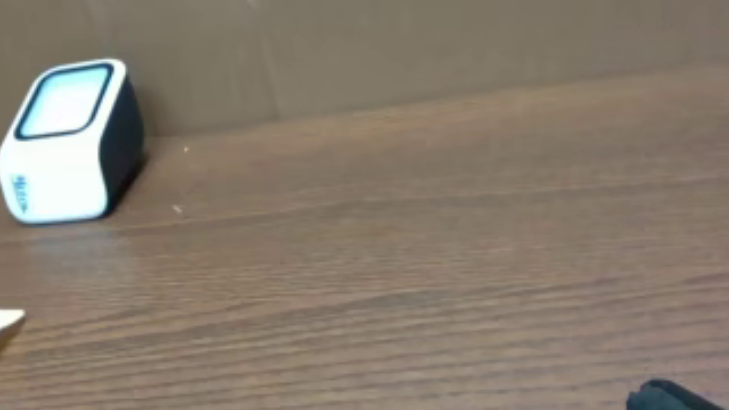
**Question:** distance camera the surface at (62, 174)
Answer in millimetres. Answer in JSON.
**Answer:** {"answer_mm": 534}

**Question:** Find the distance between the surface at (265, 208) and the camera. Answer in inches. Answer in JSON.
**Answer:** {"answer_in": 20.6}

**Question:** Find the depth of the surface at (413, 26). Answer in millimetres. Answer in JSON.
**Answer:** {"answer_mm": 609}

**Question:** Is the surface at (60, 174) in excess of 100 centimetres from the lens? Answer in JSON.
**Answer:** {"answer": false}

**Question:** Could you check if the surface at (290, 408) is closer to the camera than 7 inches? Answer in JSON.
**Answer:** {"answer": false}

